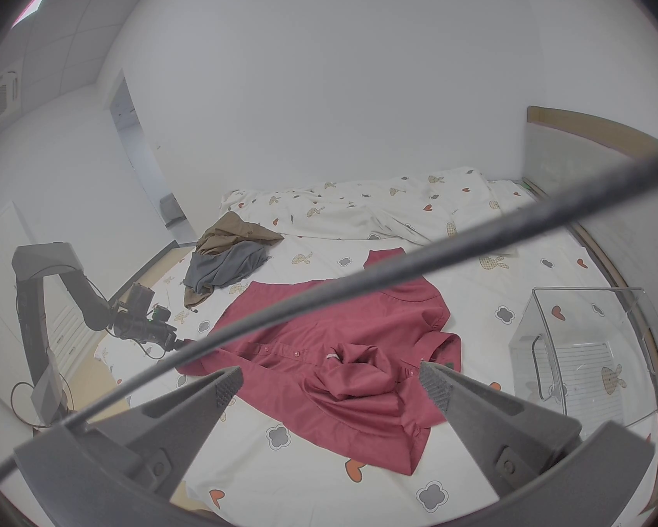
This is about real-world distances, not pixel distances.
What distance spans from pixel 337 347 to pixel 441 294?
0.918 feet

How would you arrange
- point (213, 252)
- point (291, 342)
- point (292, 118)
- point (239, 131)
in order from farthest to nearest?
point (239, 131), point (292, 118), point (213, 252), point (291, 342)

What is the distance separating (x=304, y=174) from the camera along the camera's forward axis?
1.237 metres

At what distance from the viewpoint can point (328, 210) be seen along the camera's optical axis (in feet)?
2.736

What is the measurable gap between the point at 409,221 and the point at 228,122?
1407mm

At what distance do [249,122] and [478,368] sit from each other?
162.2 cm

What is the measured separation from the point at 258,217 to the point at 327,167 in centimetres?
51.0

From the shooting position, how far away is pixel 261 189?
1.416 metres

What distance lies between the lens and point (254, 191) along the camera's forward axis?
1.350 meters

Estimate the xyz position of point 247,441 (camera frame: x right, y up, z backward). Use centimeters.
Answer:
(-15.4, -33.1, -28.1)

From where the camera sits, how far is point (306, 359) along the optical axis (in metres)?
0.391

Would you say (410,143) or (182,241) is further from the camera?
(182,241)

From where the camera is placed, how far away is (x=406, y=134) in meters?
0.905

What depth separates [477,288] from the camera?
0.421 m

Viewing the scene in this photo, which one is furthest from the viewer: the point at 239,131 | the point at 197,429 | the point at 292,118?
the point at 239,131

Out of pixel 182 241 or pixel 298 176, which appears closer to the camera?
pixel 298 176

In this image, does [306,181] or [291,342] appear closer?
[291,342]

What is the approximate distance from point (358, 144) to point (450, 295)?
3.110ft

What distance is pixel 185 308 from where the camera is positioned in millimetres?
674

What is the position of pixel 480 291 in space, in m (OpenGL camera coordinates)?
(0.369, -0.065, -0.412)

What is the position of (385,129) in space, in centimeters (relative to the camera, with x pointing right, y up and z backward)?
(29.5, 70.5, -92.4)

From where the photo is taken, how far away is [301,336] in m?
0.442

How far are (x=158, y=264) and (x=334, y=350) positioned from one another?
331.3cm
